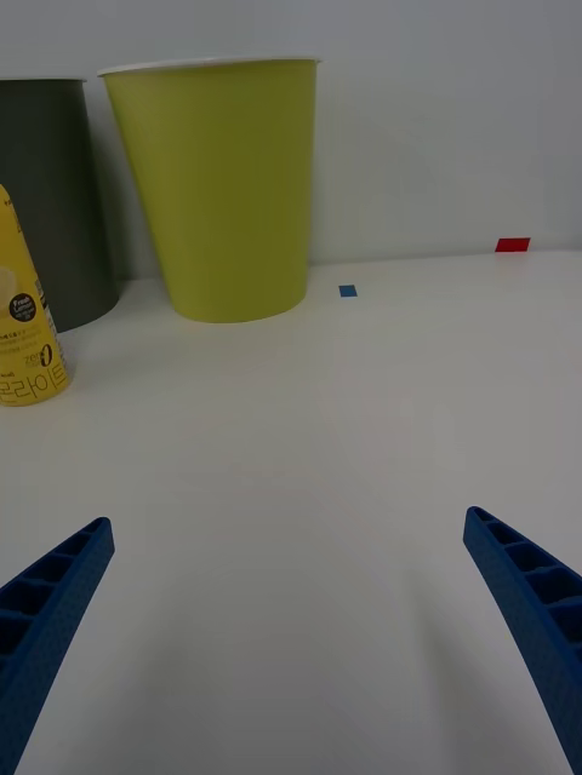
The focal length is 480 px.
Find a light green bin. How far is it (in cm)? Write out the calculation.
Pixel: (226, 183)
Opposite edges: (207, 59), (220, 322)
Size in the image = √((220 - 207)² + (322 - 59)²) = 263 px
Real size ≈ 22.8 cm
Depth = focal length × real size / size in the image = 480 × 22.8 / 263 = 41.6 cm
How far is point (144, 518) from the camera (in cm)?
27.1
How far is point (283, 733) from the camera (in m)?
0.176
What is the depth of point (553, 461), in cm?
29.2
